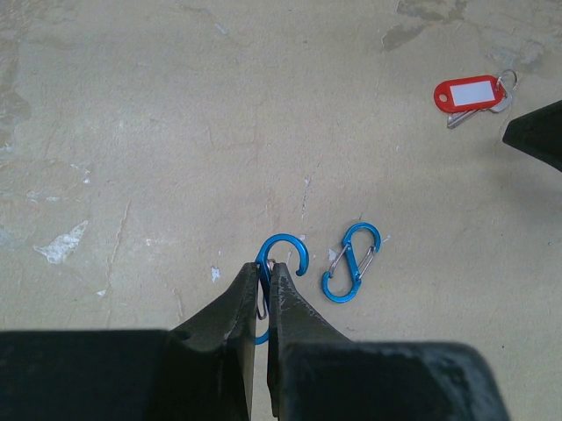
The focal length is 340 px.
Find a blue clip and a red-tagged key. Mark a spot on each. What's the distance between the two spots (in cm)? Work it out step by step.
Blue clip: at (356, 271), depth ≈ 20.8 cm
Red-tagged key: at (479, 92), depth ≈ 23.1 cm
Difference across the image ≈ 14.8 cm
Depth difference = 23.1 - 20.8 = 2.3 cm
Total distance = √(difference across the image² + depth difference²) = √(14.8² + 2.3²) = 15.0 cm
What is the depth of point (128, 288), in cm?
19.4
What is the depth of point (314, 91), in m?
0.217
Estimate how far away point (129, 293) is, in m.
0.194
